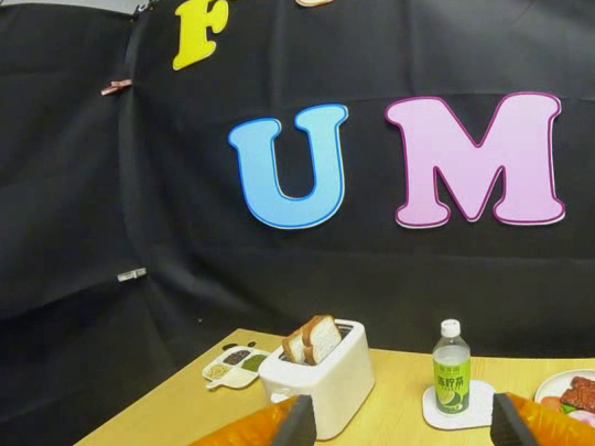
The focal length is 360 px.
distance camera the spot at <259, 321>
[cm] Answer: 106.4 centimeters
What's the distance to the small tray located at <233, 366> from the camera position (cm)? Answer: 83.3 centimeters
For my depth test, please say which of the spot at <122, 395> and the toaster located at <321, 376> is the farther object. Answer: The spot at <122, 395>
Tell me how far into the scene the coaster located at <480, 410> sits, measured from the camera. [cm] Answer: 47.2 centimeters
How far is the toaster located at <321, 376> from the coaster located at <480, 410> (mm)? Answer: 286 millimeters
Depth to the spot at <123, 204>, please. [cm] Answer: 120.0 centimeters
